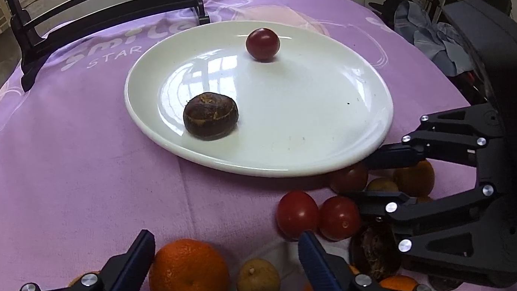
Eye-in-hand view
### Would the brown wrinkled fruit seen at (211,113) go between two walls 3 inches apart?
yes

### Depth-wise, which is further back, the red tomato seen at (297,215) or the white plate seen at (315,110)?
the white plate

